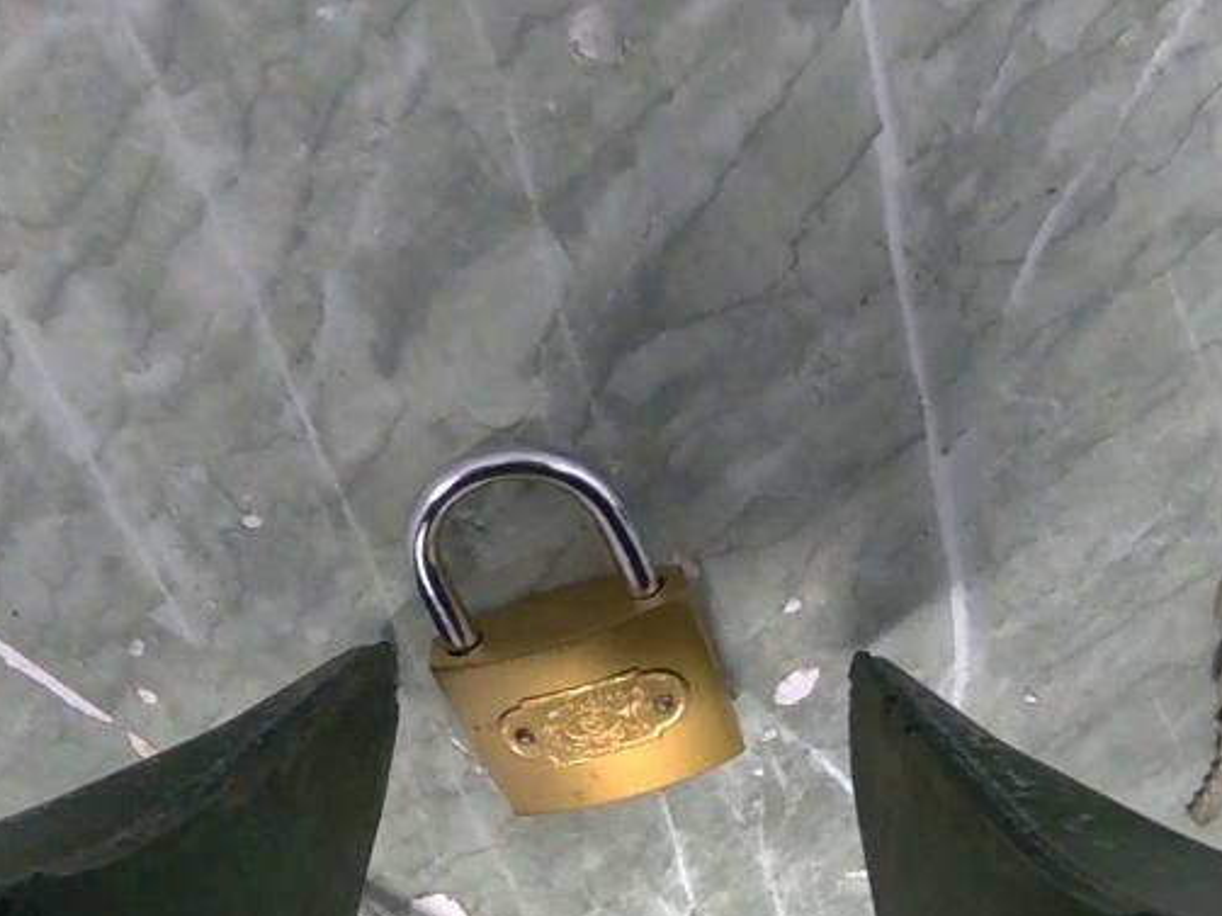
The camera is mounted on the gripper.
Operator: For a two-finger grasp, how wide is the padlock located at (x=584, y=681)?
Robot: 1.5 inches
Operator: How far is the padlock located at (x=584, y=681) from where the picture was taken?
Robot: 5.7 inches
